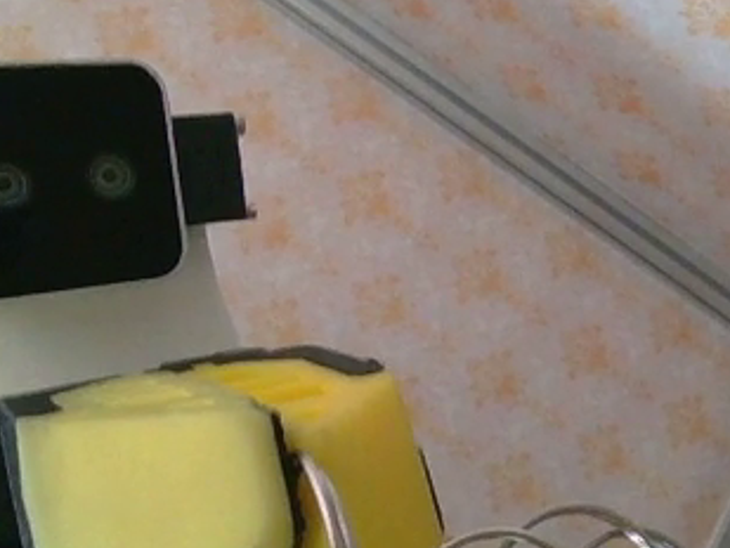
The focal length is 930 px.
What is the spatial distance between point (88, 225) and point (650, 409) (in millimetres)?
749

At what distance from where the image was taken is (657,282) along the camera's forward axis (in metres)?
0.861

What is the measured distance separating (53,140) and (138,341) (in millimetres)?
39

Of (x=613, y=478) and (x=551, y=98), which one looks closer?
(x=551, y=98)

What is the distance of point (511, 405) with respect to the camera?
2.688ft

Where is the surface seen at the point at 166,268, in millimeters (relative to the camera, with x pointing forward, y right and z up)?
(184, -37, 1)

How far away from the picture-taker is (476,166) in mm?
847

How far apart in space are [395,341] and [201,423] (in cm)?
70.9

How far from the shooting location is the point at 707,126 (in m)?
0.674

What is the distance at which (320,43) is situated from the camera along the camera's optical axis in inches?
33.16

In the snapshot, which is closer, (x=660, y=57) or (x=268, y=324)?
(x=660, y=57)

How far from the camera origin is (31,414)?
0.378ft

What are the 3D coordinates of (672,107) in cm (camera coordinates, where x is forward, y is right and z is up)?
(68.1, 23.2, 12.6)

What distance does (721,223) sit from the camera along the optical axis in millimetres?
775

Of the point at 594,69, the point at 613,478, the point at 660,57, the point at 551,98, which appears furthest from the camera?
the point at 613,478

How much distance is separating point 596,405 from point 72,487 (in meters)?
0.772

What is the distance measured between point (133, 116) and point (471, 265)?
0.667 metres

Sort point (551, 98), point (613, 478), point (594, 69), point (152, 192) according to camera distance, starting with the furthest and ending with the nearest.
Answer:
point (613, 478) > point (551, 98) > point (594, 69) > point (152, 192)

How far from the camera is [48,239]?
175mm

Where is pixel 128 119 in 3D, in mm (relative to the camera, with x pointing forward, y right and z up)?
(181, -43, 29)

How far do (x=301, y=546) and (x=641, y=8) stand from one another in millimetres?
583

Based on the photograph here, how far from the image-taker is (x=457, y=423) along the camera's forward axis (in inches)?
31.78

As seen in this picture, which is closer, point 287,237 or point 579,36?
point 579,36
